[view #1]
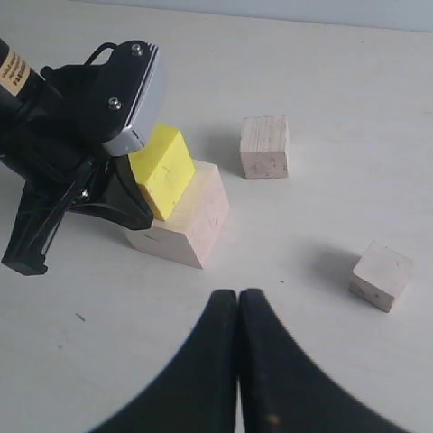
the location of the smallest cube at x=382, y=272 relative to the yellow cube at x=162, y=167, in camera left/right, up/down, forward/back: 0.186 m to the right, 0.089 m down and 0.015 m forward
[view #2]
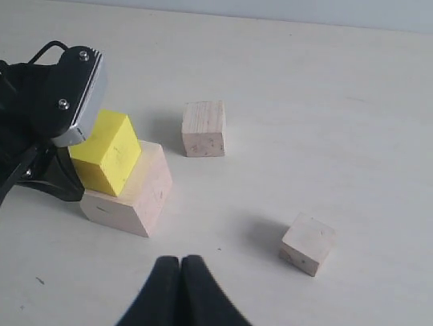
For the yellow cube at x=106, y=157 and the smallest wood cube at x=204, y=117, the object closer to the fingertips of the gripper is the yellow cube.
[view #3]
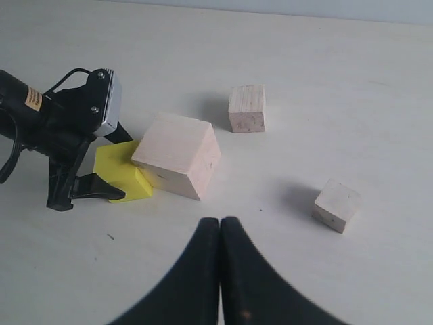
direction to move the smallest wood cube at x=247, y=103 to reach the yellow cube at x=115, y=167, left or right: left
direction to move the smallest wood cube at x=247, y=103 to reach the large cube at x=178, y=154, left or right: left
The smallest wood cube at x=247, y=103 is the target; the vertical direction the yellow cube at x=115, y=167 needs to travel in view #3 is up.
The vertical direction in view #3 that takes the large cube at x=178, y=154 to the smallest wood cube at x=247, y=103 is up.
